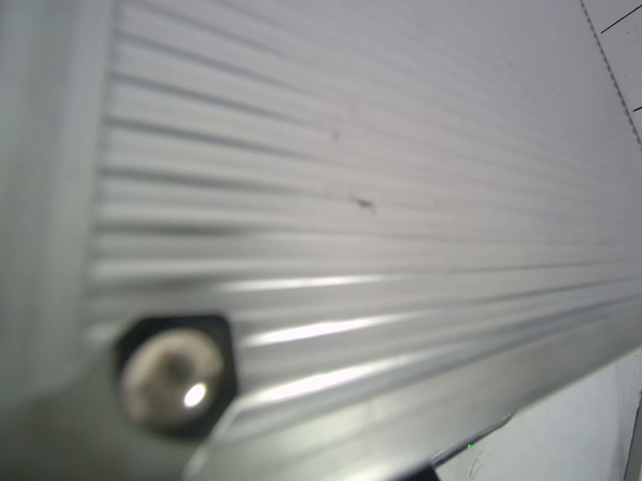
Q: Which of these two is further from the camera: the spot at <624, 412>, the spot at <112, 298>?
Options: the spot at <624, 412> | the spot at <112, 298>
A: the spot at <624, 412>
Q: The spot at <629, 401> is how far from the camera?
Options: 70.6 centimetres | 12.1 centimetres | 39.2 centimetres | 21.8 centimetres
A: 21.8 centimetres
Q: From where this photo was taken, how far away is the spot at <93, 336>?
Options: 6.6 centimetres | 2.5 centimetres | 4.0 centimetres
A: 4.0 centimetres
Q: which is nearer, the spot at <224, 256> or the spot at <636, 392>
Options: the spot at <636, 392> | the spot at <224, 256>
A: the spot at <224, 256>
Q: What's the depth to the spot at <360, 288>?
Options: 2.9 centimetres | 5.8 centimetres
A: 5.8 centimetres
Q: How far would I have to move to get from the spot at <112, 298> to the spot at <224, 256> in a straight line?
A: 1.6 centimetres
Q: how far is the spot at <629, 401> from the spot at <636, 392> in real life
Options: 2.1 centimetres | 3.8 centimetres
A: 2.1 centimetres
